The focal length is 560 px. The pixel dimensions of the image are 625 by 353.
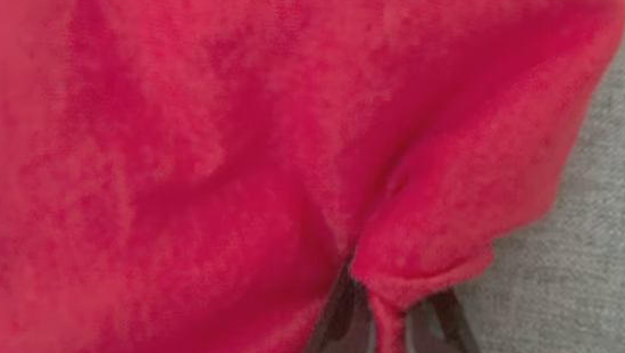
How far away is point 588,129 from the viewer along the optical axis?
9.5 centimetres

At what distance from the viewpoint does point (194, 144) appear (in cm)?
10.6

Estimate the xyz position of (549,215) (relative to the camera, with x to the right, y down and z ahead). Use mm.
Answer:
(42, 6, 94)

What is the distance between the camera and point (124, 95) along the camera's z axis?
109mm

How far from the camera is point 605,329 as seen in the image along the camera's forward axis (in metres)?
0.087

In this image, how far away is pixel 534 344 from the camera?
89 mm

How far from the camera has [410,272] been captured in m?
0.086

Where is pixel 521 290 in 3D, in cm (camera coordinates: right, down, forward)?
(3.7, 2.0, 9.2)

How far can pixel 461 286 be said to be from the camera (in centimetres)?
9.5

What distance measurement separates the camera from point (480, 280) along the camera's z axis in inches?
3.71

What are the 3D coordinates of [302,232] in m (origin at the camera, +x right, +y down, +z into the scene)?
(-0.002, 0.010, 0.102)

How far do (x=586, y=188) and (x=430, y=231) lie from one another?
32 mm

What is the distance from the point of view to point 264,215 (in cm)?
10.2
